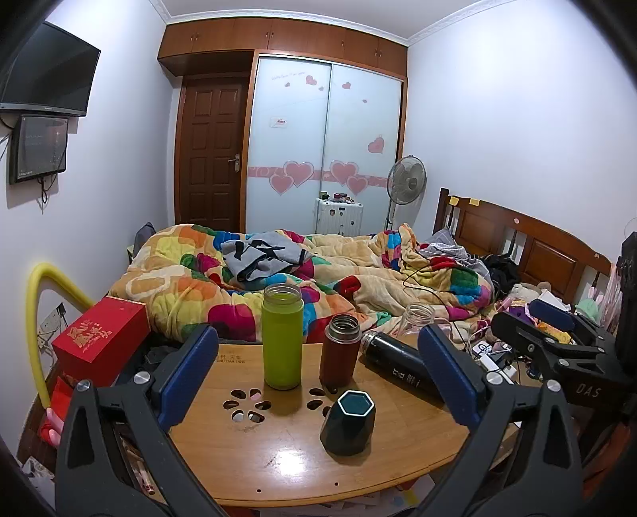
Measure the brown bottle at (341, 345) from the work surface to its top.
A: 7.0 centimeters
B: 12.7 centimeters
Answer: B: 12.7 centimeters
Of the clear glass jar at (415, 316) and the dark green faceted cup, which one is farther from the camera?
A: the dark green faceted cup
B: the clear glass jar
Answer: B: the clear glass jar
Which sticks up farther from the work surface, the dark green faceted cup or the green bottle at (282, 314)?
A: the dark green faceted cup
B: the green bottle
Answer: B: the green bottle
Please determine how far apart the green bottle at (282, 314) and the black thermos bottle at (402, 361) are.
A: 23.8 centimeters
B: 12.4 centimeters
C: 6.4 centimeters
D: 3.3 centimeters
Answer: A: 23.8 centimeters
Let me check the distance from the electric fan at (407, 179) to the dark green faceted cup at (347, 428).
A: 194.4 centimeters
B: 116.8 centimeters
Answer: A: 194.4 centimeters
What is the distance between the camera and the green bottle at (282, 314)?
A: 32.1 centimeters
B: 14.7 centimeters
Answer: A: 32.1 centimeters
